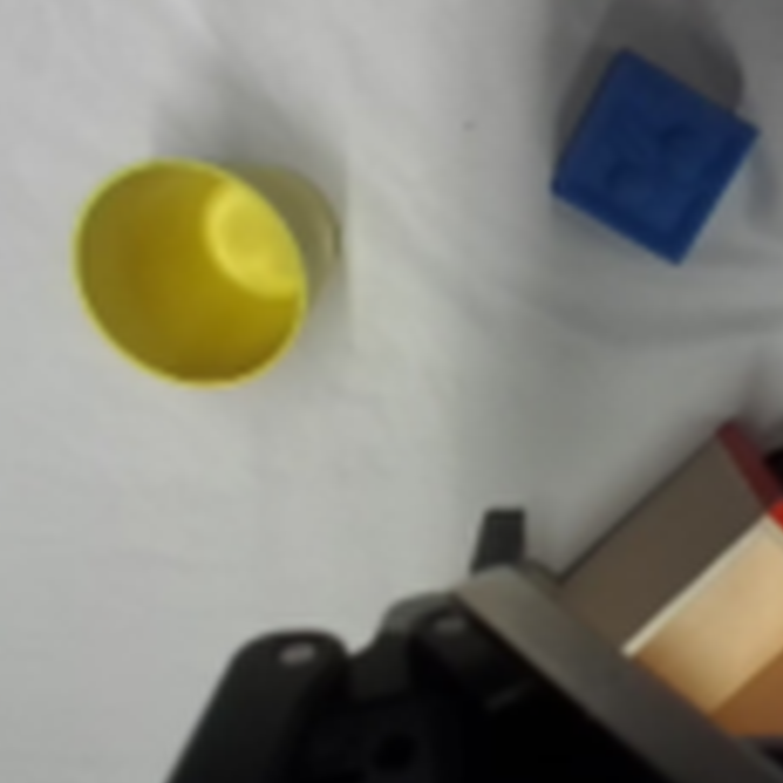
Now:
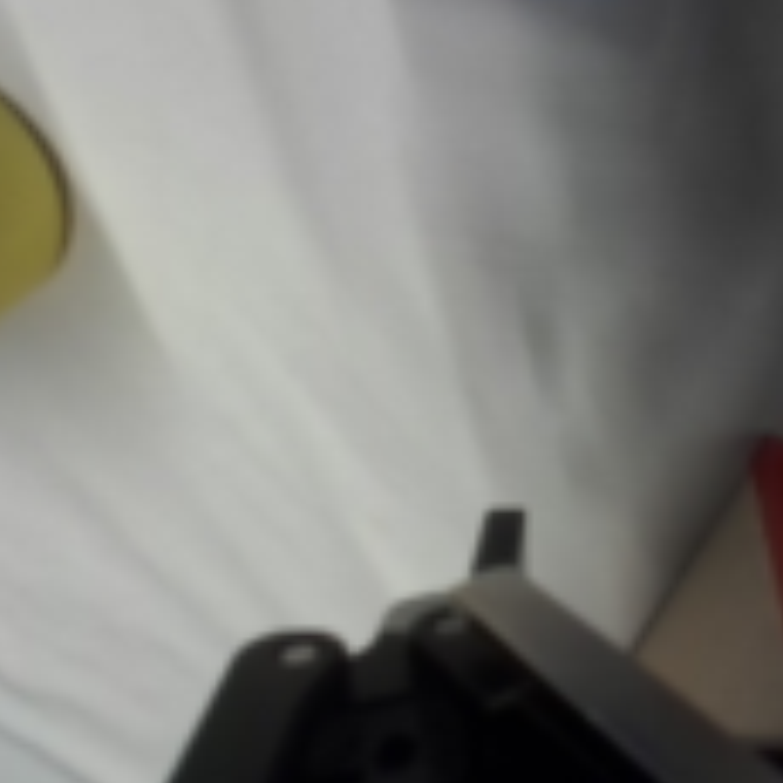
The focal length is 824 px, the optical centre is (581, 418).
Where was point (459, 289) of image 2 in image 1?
[529, 357]
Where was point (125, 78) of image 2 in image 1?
[394, 219]
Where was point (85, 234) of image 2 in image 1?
[333, 285]
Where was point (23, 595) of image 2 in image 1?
[177, 485]
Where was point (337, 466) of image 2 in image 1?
[427, 437]
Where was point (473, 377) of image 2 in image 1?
[521, 403]
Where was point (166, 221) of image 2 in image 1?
[384, 289]
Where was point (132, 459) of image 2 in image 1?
[301, 411]
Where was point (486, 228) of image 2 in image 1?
[553, 331]
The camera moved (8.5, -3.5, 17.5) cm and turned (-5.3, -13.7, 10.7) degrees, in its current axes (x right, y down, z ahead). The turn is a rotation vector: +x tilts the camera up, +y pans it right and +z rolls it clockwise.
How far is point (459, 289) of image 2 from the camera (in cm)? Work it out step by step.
Match in image 1: (529, 357)
Lens distortion: small
With the camera's turn undone = (529, 357) rotated by (5.3, 13.7, -10.7) degrees = (709, 271)
Shift in x = 709 - 459 = 250 px
Pixels from centre = 709 - 581 = 128 px
Depth = (focal length · move right - pixels from centre · move ahead) / shift = (824 · 8.5 - 128 · 17.5) / 250 = (7004 - 2240) / 250 = 4764 / 250 = 19.1 cm
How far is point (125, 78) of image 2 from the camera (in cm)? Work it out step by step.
Match in image 1: (394, 219)
Lens distortion: small
With the camera's turn undone = (394, 219) rotated by (5.3, 13.7, -10.7) degrees = (551, 164)
Shift in x = 551 - 125 = 426 px
Pixels from centre = 551 - 581 = -30 px
Depth = (focal length · move right - pixels from centre · move ahead) / shift = (824 · 8.5 - (-30) · 17.5) / 426 = (7004 - (-525)) / 426 = 7529 / 426 = 17.7 cm
